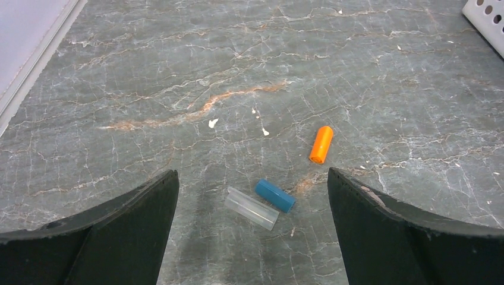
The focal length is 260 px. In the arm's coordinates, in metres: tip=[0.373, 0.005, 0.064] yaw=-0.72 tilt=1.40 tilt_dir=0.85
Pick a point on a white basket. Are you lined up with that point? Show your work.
White basket: at (484, 19)
Where the gripper would land if lowered vertically: (254, 199)
Error right in the picture ≈ 0.246 m
Error up in the picture ≈ 0.189 m
Picture right, in the arm's axes = (cos(yaw), sin(yaw)) = (cos(-0.72), sin(-0.72)) = (0.752, -0.659)
Picture up, in the arm's axes = (-sin(yaw), cos(yaw)) = (0.659, 0.752)
Move = error right × picture right + error up × picture up = 0.246 × (0.752, -0.659) + 0.189 × (0.659, 0.752) = (0.310, -0.020) m
Target = tip + move = (0.373, 0.005) + (0.310, -0.020) = (0.683, -0.015) m
Length of the move = √(0.310² + (-0.020)²) = 0.311 m
Lined up (within 0.02 m)? 0.311 ≥ 0.02, so no
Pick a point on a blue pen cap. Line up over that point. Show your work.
Blue pen cap: at (268, 191)
Where the gripper would land if lowered vertically: (254, 199)
Error right in the picture ≈ 0.011 m
Error up in the picture ≈ 0.006 m
Picture right, in the arm's axes = (cos(yaw), sin(yaw)) = (cos(-0.72), sin(-0.72)) = (0.752, -0.659)
Picture up, in the arm's axes = (-sin(yaw), cos(yaw)) = (0.659, 0.752)
Move = error right × picture right + error up × picture up = 0.011 × (0.752, -0.659) + 0.006 × (0.659, 0.752) = (0.012, -0.003) m
Target = tip + move = (0.373, 0.005) + (0.012, -0.003) = (0.385, 0.002) m
Length of the move = √(0.012² + (-0.003)²) = 0.012 m
Lined up before the move (within 0.02 m)? 0.012 < 0.02, so yes
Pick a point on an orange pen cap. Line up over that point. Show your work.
Orange pen cap: at (324, 135)
Where the gripper would land if lowered vertically: (254, 199)
Error right in the picture ≈ 0.059 m
Error up in the picture ≈ 0.053 m
Picture right, in the arm's axes = (cos(yaw), sin(yaw)) = (cos(-0.72), sin(-0.72)) = (0.752, -0.659)
Picture up, in the arm's axes = (-sin(yaw), cos(yaw)) = (0.659, 0.752)
Move = error right × picture right + error up × picture up = 0.059 × (0.752, -0.659) + 0.053 × (0.659, 0.752) = (0.079, 0.001) m
Target = tip + move = (0.373, 0.005) + (0.079, 0.001) = (0.452, 0.006) m
Length of the move = √(0.079² + 0.001²) = 0.079 m
Lined up before the move (within 0.02 m)? 0.079 ≥ 0.02, so no
